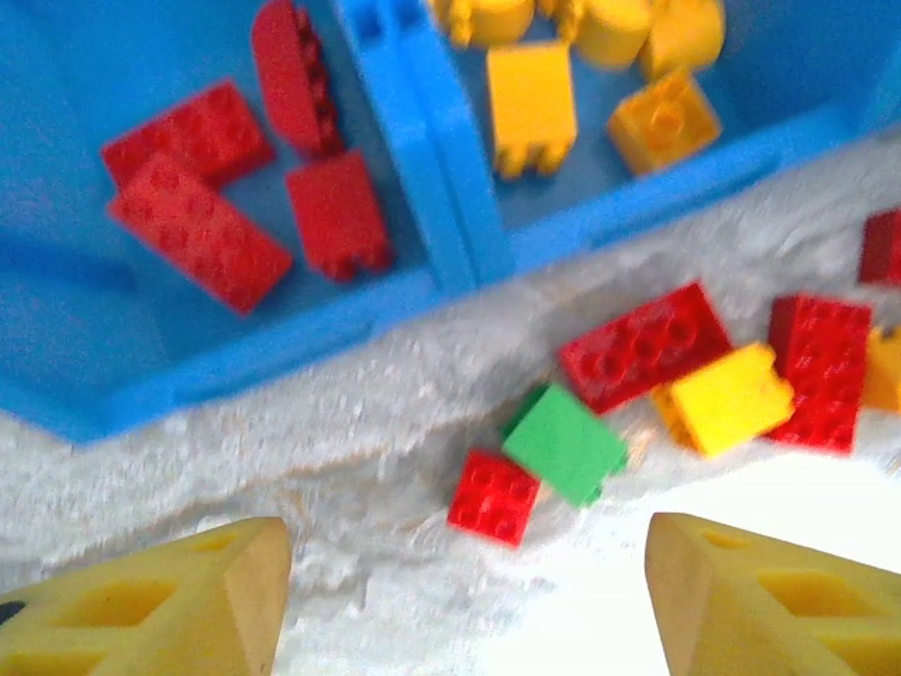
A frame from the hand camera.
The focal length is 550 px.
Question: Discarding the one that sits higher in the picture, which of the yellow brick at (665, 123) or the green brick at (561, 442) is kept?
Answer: the green brick

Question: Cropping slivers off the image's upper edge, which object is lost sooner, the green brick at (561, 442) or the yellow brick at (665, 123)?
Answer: the yellow brick

